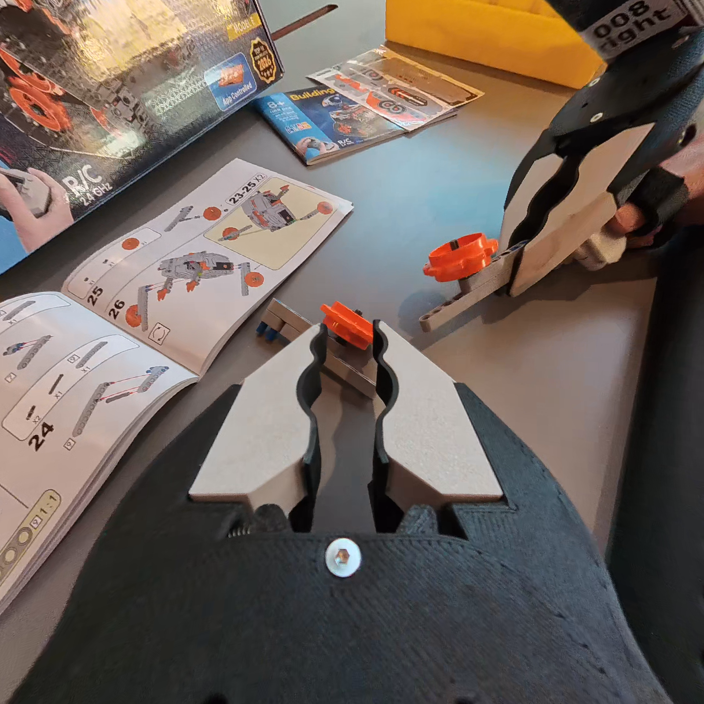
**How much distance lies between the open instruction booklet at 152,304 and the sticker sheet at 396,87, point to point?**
14.2 in

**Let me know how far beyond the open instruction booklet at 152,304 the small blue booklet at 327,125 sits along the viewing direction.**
4.3 in

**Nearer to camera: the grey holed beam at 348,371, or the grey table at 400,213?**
the grey holed beam

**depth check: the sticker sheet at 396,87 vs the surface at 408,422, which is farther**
the sticker sheet at 396,87

